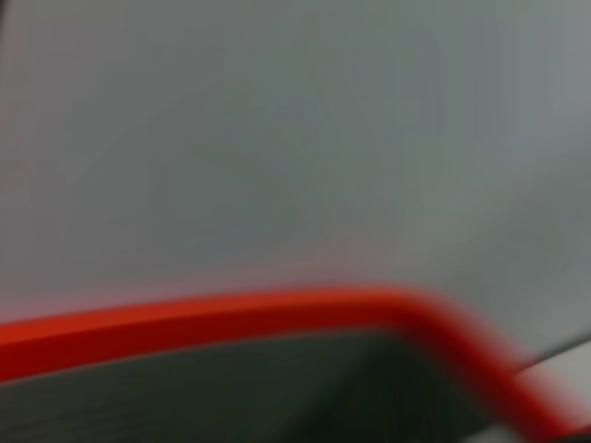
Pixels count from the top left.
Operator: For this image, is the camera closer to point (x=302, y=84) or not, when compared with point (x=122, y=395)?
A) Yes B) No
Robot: A
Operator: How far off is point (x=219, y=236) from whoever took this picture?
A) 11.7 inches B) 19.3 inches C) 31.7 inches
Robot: A
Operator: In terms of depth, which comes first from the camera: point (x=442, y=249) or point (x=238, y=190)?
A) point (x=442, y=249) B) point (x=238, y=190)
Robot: B
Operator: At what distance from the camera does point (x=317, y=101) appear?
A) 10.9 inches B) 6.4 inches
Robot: A
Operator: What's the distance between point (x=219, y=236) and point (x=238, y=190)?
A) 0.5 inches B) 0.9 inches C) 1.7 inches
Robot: B
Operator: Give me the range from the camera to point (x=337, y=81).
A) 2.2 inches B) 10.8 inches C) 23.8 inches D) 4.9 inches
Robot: B
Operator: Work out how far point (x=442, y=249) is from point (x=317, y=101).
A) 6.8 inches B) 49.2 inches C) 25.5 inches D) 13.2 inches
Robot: A
